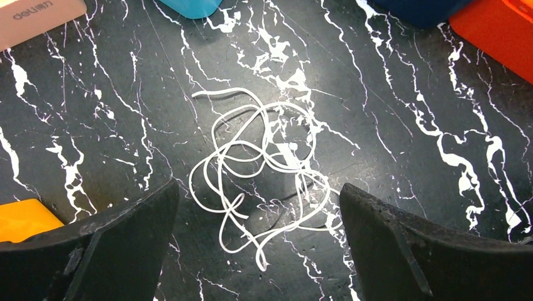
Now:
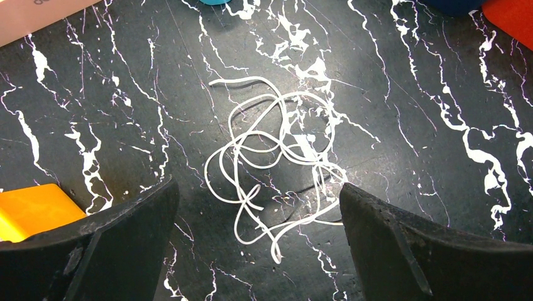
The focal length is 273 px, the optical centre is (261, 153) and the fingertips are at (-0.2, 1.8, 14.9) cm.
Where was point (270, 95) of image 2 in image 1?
[252, 106]
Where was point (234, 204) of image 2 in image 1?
[219, 214]
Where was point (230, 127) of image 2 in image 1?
[213, 138]
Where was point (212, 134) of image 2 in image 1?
[196, 145]
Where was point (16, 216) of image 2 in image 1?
out of view
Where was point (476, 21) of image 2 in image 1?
[444, 33]
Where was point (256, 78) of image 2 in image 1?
[238, 89]
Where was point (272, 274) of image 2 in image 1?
[259, 282]
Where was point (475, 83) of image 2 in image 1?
[446, 91]
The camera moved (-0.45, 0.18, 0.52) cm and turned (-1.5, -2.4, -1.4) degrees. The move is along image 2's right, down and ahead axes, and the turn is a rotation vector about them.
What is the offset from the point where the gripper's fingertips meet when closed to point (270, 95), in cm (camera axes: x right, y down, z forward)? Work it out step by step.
Same point in image 1: (252, 106)
Lens distortion: small
With the camera's turn undone = (252, 106) rotated by (1.5, 2.4, 1.4) degrees = (265, 99)
Disparity in x = 265 − 270 = -5 px, too small to triangulate
Depth ≈ 23.5 cm
Right of the camera = (x − centre x) × depth ÷ focal length = (270 − 261) × 23.5 ÷ 273 = 0.8 cm
Down from the camera = (y − centre y) × depth ÷ focal length = (95 − 153) × 23.5 ÷ 273 = -5.0 cm
Offset = (right, down, depth) − fingertips = (0.8, -5.0, 23.5) − (-0.2, 1.8, 14.9) = (1.0, -6.8, 8.6) cm
Between the fingers? no
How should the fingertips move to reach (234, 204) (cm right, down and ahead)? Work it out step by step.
Same point in image 1: (219, 214)
Lens distortion: small
With the camera's turn undone = (219, 214) rotated by (1.5, 2.4, 1.4) degrees = (229, 205)
Disparity in x = 229 − 234 = -5 px, too small to triangulate
Depth ≈ 24.9 cm
Right of the camera = (x − centre x) × depth ÷ focal length = (234 − 261) × 24.9 ÷ 273 = -2.5 cm
Down from the camera = (y − centre y) × depth ÷ focal length = (204 − 153) × 24.9 ÷ 273 = 4.7 cm
Offset = (right, down, depth) − fingertips = (-2.5, 4.7, 24.9) − (-0.2, 1.8, 14.9) = (-2.3, 2.9, 10.0) cm
Between the fingers? no
